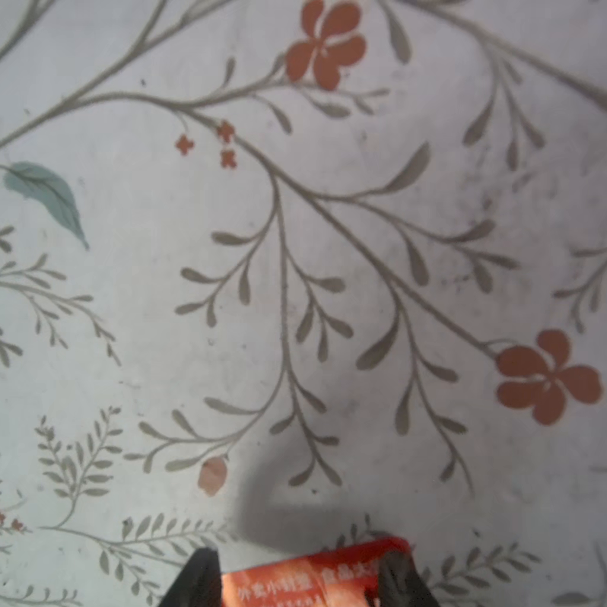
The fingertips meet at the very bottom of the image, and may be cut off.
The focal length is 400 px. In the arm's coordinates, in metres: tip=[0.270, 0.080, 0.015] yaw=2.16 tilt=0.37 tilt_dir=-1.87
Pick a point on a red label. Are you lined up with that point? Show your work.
Red label: at (300, 601)
Going straight down, the gripper lands at: (308, 550)
Error right in the picture ≈ -0.002 m
Error up in the picture ≈ -0.016 m
Picture right, in the arm's axes = (cos(yaw), sin(yaw)) = (cos(2.16), sin(2.16)) = (-0.556, 0.831)
Picture up, in the arm's axes = (-sin(yaw), cos(yaw)) = (-0.831, -0.556)
Move = error right * picture right + error up * picture up = -0.002 * (-0.556, 0.831) + (-0.016) * (-0.831, -0.556) = (0.014, 0.007) m
Goal = tip + move = (0.270, 0.080) + (0.014, 0.007) = (0.284, 0.087) m
Distance to move = sqrt(0.014^2 + 0.007^2) = 0.016 m
Lined up (within 0.02 m)? 0.016 < 0.02, so yes
